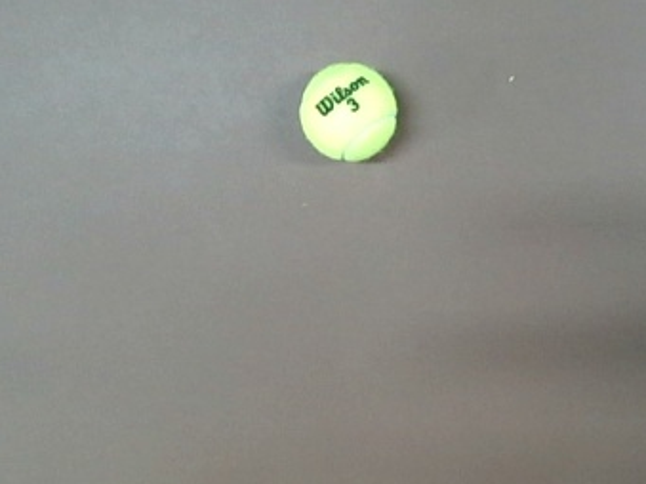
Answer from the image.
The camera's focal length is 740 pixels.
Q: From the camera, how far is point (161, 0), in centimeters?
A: Depth: 58 cm.
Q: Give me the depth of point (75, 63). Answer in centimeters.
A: Close to 60 cm.
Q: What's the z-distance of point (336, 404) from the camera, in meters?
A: About 0.61 m.
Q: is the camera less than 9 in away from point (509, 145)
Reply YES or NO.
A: NO
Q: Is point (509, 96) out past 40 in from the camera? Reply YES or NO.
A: NO
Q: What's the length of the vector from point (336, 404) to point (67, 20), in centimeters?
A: It's about 36 cm.
